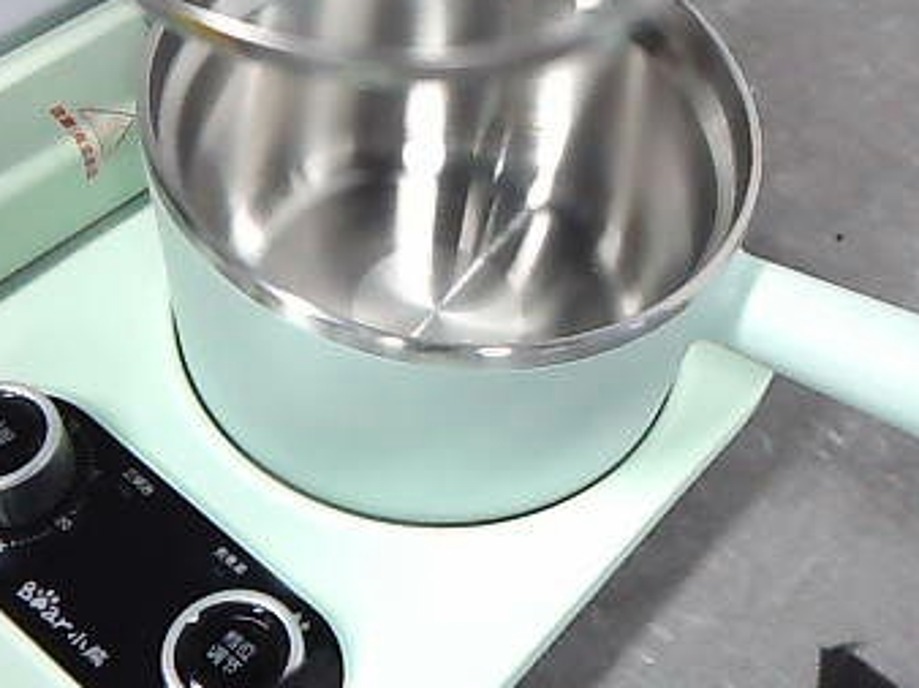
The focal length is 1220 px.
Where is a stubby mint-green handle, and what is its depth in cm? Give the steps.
Pixel: (914, 371)
Edge pixels: (846, 404), (885, 302)
Size in pixels = √((885 - 846)² + (404 - 302)²) = 109 px
Actual size ≈ 2.9 cm
Distance = focal length · actual size / size in pixels = 1220 · 2.9 / 109 = 32.5 cm
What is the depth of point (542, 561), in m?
0.34
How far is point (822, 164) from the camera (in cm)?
52.6
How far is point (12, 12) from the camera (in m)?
0.32
